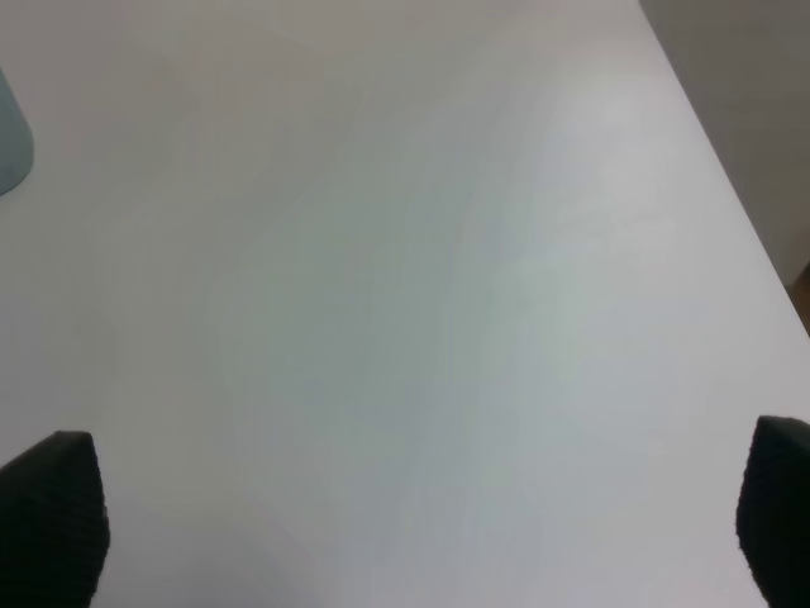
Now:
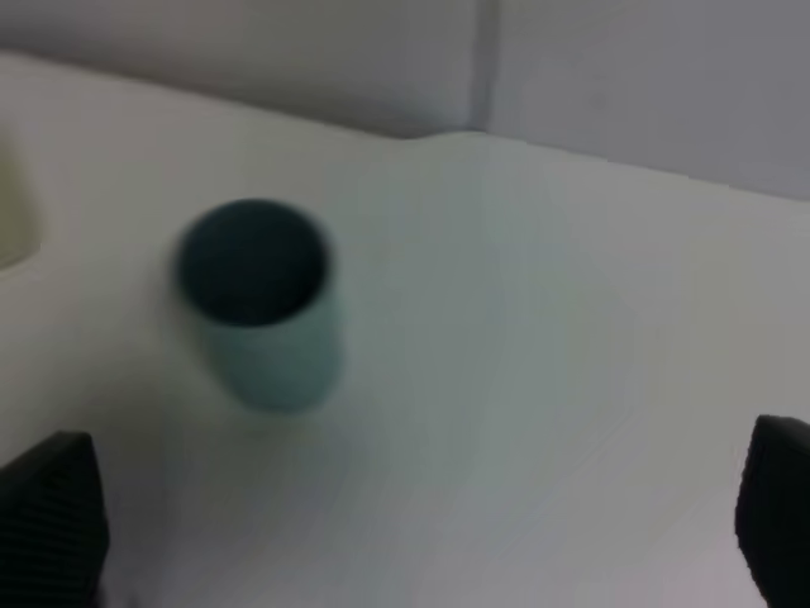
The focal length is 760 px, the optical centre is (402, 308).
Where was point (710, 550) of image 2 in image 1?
[395, 173]
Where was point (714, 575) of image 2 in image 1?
[400, 185]
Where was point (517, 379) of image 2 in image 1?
[228, 113]
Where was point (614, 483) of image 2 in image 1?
[317, 154]
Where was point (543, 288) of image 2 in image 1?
[237, 52]
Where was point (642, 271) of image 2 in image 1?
[314, 25]
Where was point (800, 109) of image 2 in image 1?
out of view
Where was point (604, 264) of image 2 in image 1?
[283, 27]
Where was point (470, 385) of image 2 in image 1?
[189, 125]
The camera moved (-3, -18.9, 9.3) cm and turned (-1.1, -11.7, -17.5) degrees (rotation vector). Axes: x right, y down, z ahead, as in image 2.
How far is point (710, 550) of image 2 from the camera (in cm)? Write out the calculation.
In image 1: (395, 173)
Lens distortion: small
With the camera's turn undone = (395, 173) rotated by (1.1, 11.7, 17.5) degrees = (595, 183)
Parallax in y = 183 - 550 = -367 px
Pixels from centre = 183 - 308 = -125 px
Depth = (focal length · move down - pixels from centre · move ahead) / parallax = (760 · (-18.9) - (-125) · 9.3) / (-367) = (-14364 - (-1162.5)) / (-367) = -13201.5 / (-367) = 36.0 cm
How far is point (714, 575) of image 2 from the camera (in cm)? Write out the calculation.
In image 1: (400, 185)
Lens distortion: small
With the camera's turn undone = (400, 185) rotated by (1.1, 11.7, 17.5) degrees = (596, 196)
Parallax in y = 196 - 575 = -379 px
Pixels from centre = 196 - 308 = -112 px
Depth = (focal length · move down - pixels from centre · move ahead) / parallax = (760 · (-18.9) - (-112) · 9.3) / (-379) = (-14364 - (-1041.6)) / (-379) = -13322.4 / (-379) = 35.2 cm
